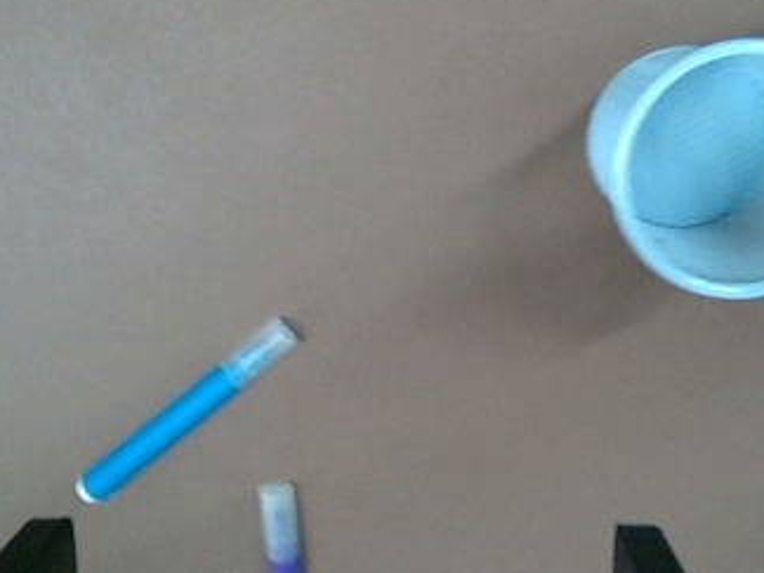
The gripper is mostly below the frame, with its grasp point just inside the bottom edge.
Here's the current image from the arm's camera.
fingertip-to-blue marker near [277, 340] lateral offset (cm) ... left: 5.2
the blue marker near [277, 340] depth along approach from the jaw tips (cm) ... 26.6
